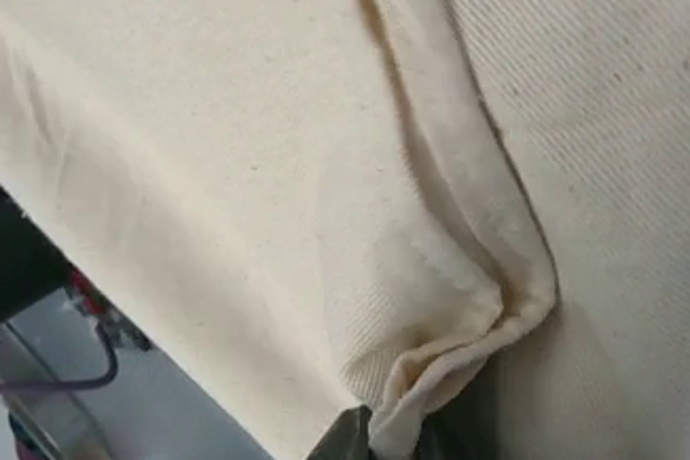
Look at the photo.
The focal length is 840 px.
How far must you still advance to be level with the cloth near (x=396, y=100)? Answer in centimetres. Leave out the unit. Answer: 2.3
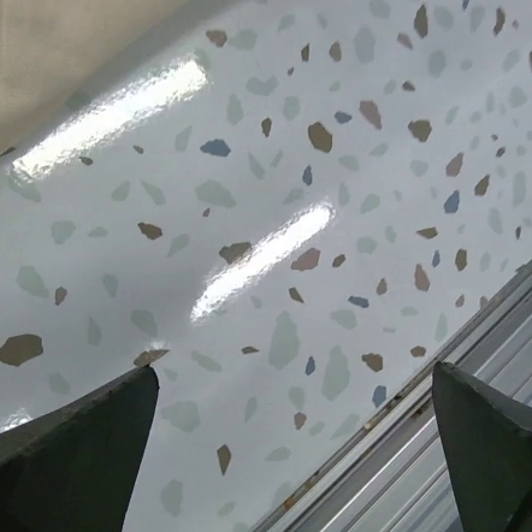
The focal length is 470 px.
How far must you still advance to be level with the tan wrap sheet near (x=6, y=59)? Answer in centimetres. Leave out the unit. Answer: 10.3
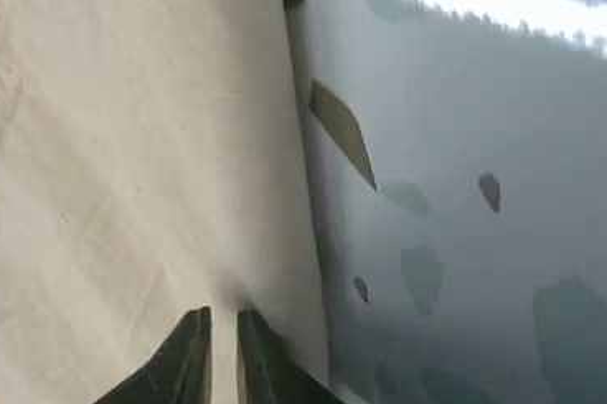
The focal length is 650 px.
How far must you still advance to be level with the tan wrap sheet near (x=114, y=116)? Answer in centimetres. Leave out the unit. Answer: 3.6
